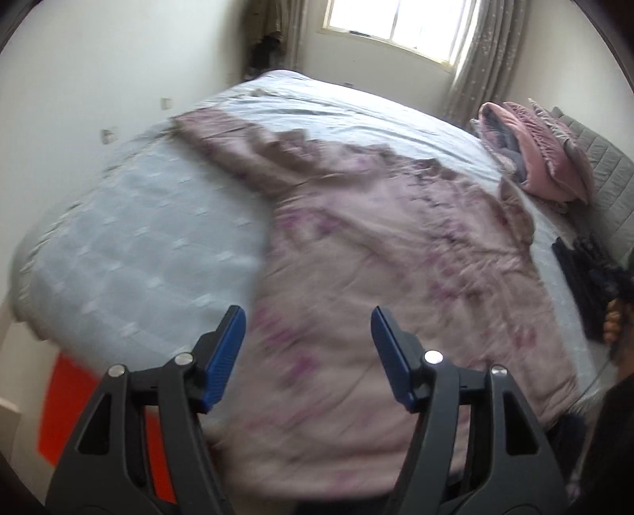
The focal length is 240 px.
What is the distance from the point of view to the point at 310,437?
0.539 feet

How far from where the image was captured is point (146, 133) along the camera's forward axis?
19.60 inches

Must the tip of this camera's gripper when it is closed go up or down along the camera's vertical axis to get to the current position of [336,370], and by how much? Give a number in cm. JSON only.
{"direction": "down", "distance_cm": 7.6}

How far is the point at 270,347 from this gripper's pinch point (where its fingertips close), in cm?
10.2

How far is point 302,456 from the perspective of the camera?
155 millimetres

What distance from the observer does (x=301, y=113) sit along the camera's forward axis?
0.775 m

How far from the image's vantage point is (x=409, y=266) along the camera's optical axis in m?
0.304

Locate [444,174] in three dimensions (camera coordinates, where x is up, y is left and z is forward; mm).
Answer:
(199, -356, 541)

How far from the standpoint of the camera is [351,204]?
1.178ft

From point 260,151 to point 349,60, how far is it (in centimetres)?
218.1

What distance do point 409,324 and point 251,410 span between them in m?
0.188

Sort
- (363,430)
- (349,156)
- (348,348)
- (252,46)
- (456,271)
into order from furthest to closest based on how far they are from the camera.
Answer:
(252,46) → (349,156) → (456,271) → (348,348) → (363,430)

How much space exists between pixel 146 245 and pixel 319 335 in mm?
262

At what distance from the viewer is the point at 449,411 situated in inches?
1.81

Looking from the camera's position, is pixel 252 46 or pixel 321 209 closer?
pixel 321 209

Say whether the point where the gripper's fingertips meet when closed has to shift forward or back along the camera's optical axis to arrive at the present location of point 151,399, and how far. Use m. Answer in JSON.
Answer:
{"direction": "back", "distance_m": 0.073}

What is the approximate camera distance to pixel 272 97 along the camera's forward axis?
2.894 ft

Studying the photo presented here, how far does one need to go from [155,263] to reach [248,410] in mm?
216

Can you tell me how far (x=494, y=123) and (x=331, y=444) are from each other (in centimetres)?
156.6

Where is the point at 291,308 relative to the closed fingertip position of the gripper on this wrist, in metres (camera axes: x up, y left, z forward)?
(-0.023, 0.016, 0.105)

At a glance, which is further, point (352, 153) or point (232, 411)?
point (352, 153)

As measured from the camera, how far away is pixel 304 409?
18.0cm

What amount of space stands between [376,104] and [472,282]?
46.08 inches

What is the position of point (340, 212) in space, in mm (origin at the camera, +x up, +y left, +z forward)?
(53, -46, 338)

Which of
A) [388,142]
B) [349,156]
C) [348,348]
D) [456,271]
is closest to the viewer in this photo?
[348,348]

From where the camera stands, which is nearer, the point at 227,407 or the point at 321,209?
the point at 227,407

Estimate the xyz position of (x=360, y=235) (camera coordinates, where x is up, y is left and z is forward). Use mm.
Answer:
(20, -69, 317)
